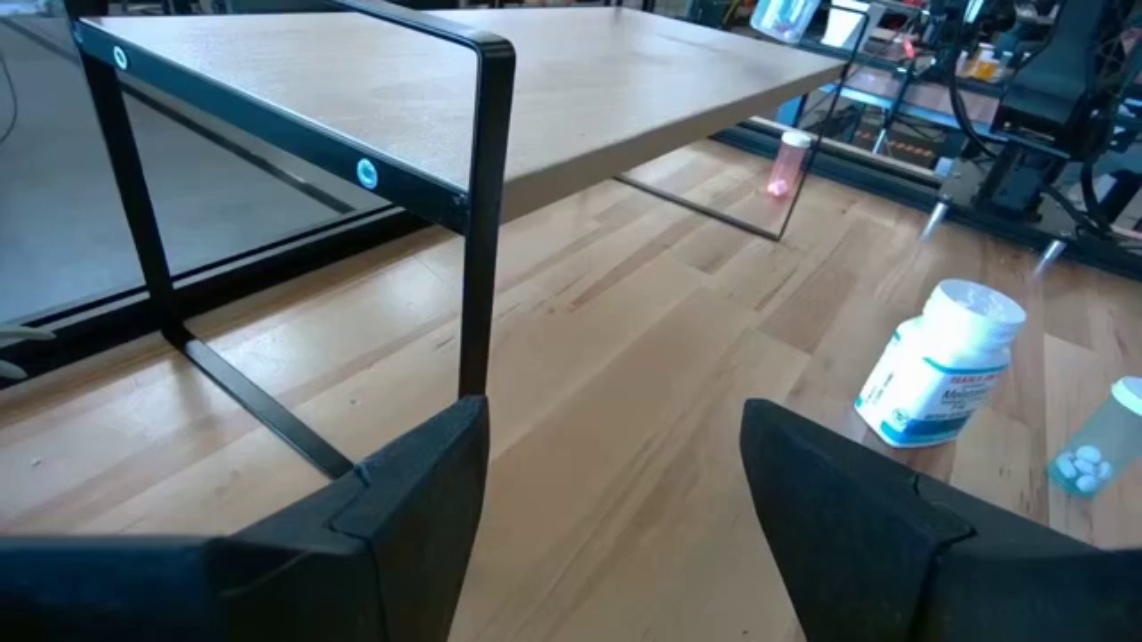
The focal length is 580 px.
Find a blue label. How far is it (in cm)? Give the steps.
Location: (943, 362)
Edge pixels: (884, 442), (993, 289)
Size in pixels = √((993 − 884)² + (442 − 289)²) = 188 px
Actual size ≈ 9.1 cm
Distance = focal length × actual size / size in pixels = 580 × 9.1 / 188 = 28.1 cm
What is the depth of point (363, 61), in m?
0.216
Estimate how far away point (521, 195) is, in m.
0.147
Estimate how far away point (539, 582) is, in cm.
21.5
